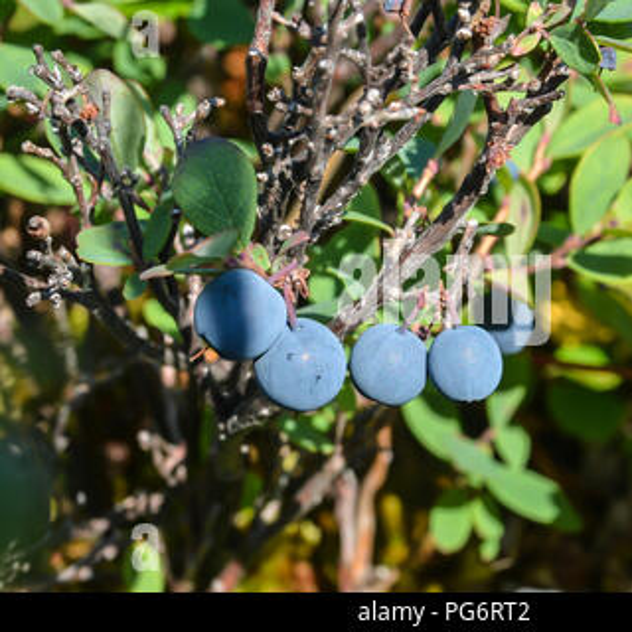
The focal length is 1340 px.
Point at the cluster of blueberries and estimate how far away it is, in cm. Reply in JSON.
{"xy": [372, 356], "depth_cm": 13.6}
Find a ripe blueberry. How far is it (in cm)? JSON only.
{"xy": [303, 368], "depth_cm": 13.1}
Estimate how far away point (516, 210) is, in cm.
16.9
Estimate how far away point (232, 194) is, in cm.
13.2
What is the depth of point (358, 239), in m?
0.165
